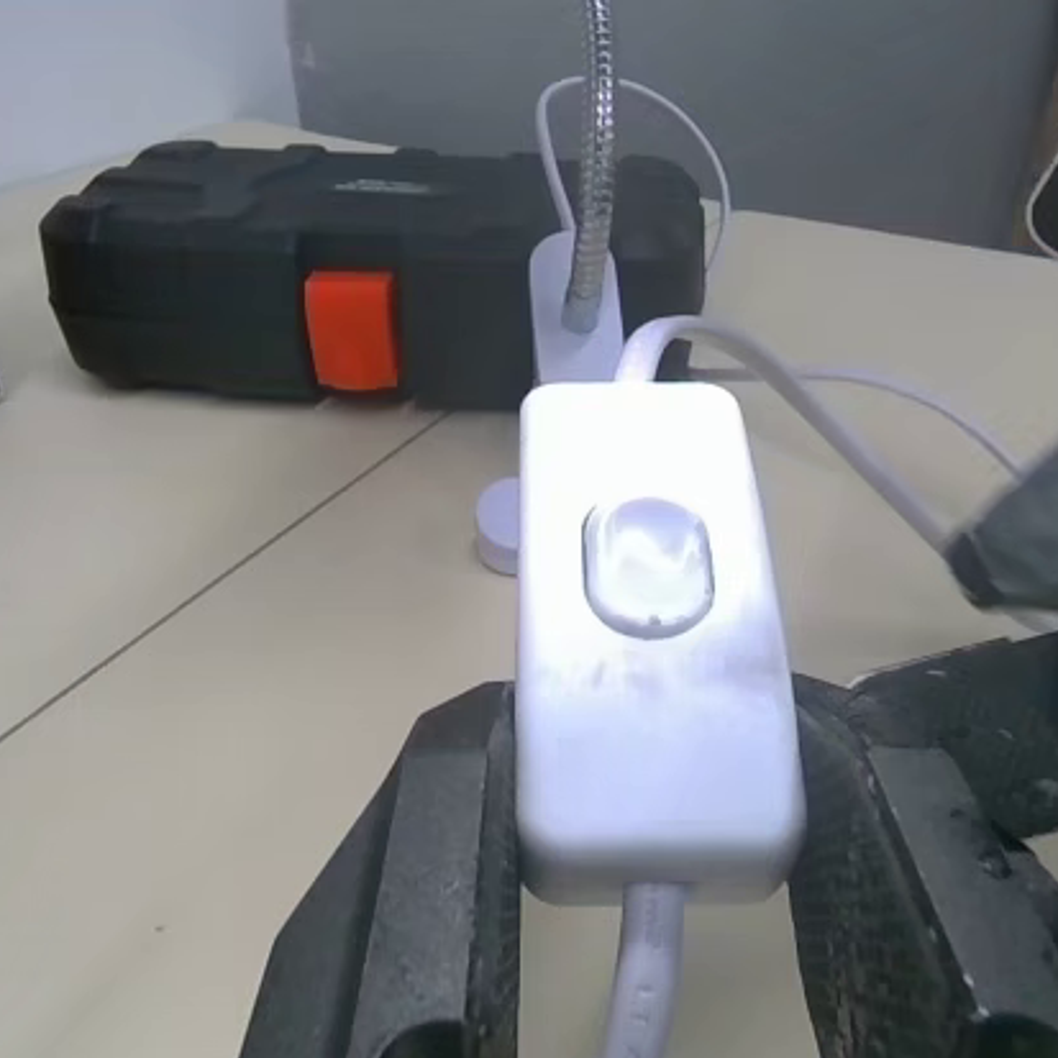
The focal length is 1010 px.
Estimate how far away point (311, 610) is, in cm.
28.1
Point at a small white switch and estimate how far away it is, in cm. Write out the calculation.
Pixel: (649, 569)
Endpoints: (585, 568), (710, 568)
Apparent size = 710 − 585 = 125 px
Actual size ≈ 1.1 cm
Distance from the camera = focal length × actual size ÷ apparent size = 1010 × 1.1 ÷ 125 = 8.9 cm
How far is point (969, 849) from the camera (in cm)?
6.6
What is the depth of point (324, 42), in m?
0.792
